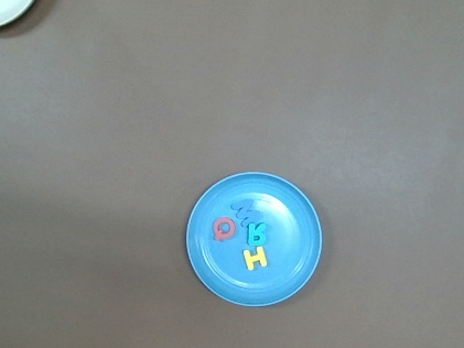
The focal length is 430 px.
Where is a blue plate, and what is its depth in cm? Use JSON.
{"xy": [225, 267], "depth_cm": 64.4}
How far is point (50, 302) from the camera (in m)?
0.673
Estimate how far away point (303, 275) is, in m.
0.627
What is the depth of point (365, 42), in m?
0.616
